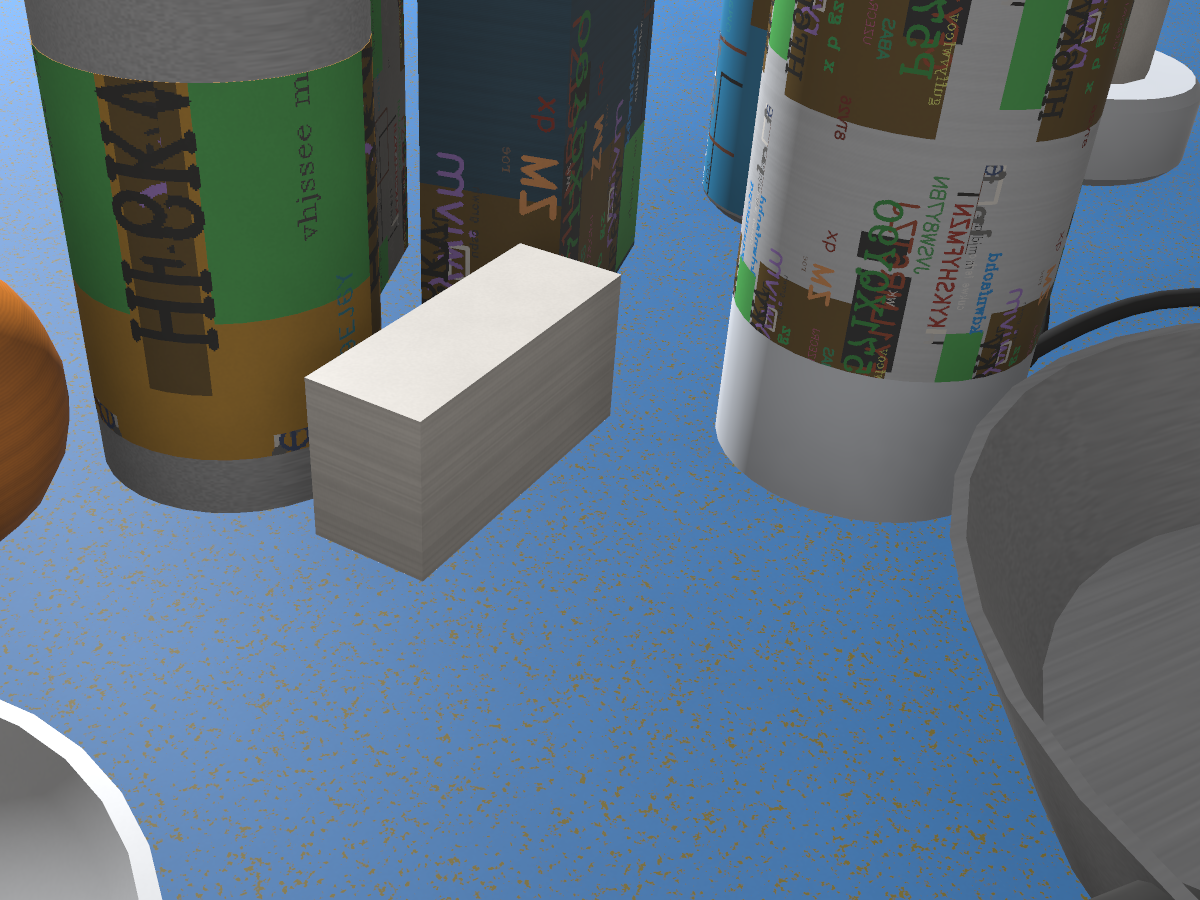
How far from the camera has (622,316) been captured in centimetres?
39.9

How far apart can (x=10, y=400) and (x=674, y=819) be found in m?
0.152

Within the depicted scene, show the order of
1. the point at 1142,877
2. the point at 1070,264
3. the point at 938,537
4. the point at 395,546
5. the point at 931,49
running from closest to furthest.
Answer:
the point at 1142,877
the point at 931,49
the point at 395,546
the point at 938,537
the point at 1070,264

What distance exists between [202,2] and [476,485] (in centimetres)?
11.6

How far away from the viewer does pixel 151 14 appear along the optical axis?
241 mm

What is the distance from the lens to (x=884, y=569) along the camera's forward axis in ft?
0.993

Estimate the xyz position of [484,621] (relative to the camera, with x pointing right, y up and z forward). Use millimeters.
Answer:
(-25, -37, 279)

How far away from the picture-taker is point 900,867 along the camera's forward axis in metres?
0.231

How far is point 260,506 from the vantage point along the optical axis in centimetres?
30.5

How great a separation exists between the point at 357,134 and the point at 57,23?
61 millimetres

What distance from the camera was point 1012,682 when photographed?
8.16 inches

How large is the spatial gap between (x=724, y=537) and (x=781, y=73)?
10.6 centimetres

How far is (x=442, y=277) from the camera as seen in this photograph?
356mm

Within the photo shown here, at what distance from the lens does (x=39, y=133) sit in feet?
1.616

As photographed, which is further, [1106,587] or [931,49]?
[1106,587]

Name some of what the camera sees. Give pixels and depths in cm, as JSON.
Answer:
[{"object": "block", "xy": [460, 407], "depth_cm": 27.8}]

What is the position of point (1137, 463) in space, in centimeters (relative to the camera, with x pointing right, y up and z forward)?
(12.8, -0.3, 31.0)

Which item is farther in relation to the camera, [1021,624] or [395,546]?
[395,546]
